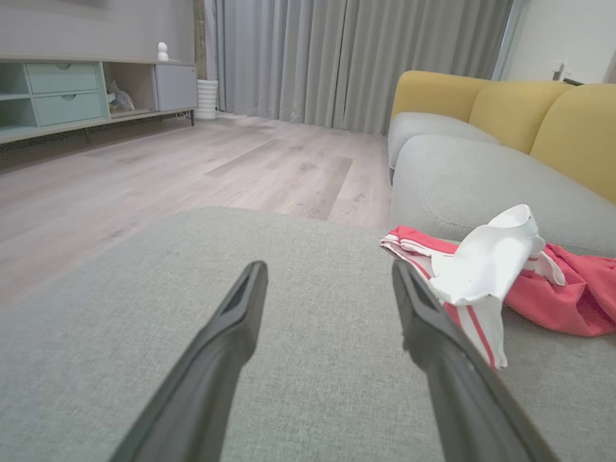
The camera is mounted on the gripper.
Prompt: Give me the range from the camera to the point at (393, 56).
1. 318 centimeters 2. 538 centimeters
Response: 1. 318 centimeters

Prompt: depth of the point at (480, 45)
1. 297 centimeters 2. 138 centimeters
Response: 1. 297 centimeters

Prompt: please estimate depth for the point at (296, 88)
1. 535 centimeters 2. 349 centimeters
Response: 2. 349 centimeters

Prompt: Does the point at (452, 166) or the point at (257, 101) sit farther from the camera?
1. the point at (452, 166) 2. the point at (257, 101)
Response: 2. the point at (257, 101)

Prompt: How far is it from the point at (257, 101) over to the point at (452, 166)?
1. 595 centimeters 2. 318 centimeters 3. 1114 centimeters 4. 2083 centimeters
Response: 2. 318 centimeters

Prompt: Camera-to-point at (33, 360) range?
1. 21 centimeters 2. 12 centimeters 3. 4 centimeters 4. 7 centimeters
Response: 1. 21 centimeters

